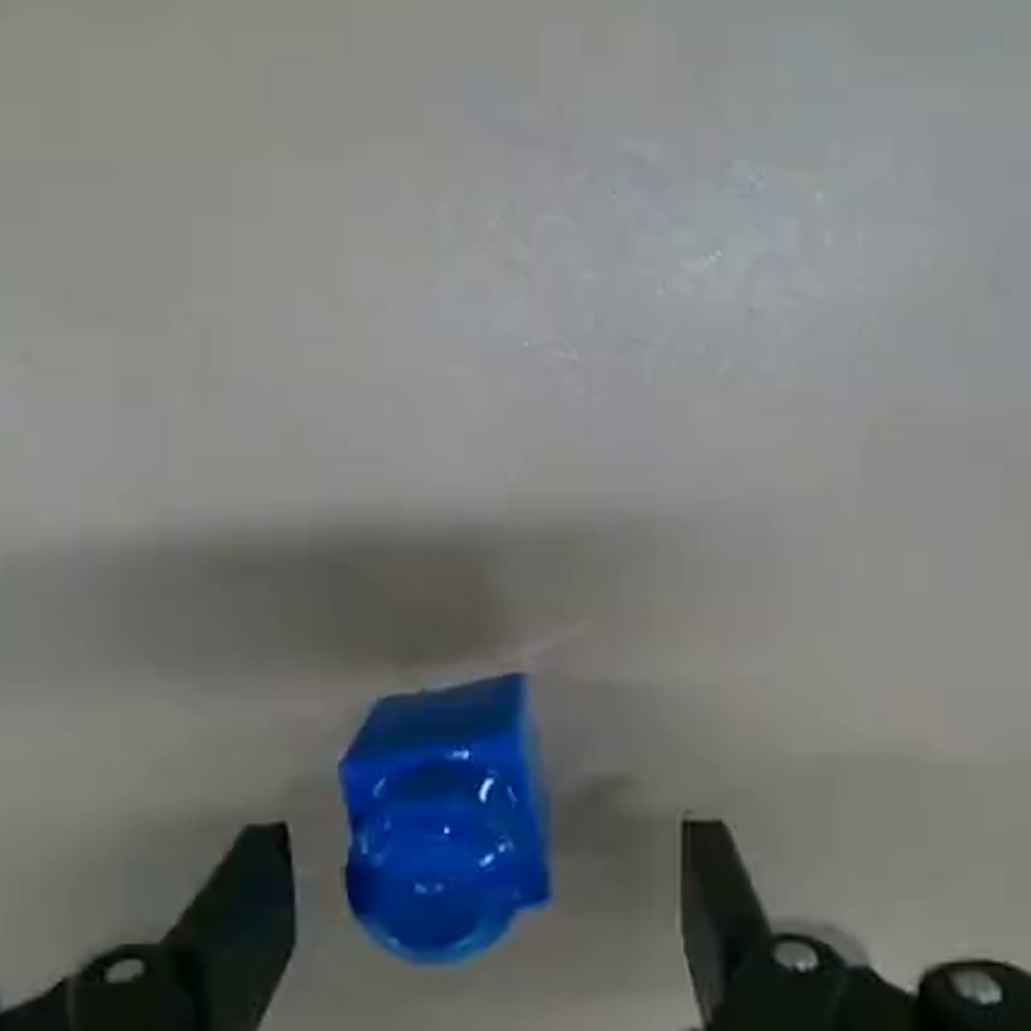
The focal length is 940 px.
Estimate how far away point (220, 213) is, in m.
0.179
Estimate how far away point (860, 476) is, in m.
0.184
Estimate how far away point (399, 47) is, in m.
0.176
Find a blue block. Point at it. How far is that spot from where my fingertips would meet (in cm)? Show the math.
Where the fingertips would meet: pixel (492, 851), depth ≈ 15.6 cm
Blue block: pixel (440, 766), depth ≈ 14.7 cm
Forward = object depth − fingertip depth = 14.7 − 15.6 = -0.9 cm
Right of the fingertips ≈ -0.8 cm
Down from the fingertips ≈ -1.6 cm
Distance = √(forward² + right² + down²) = √((-0.9)² + (-0.8)² + (-1.6)²) = 2.0 cm
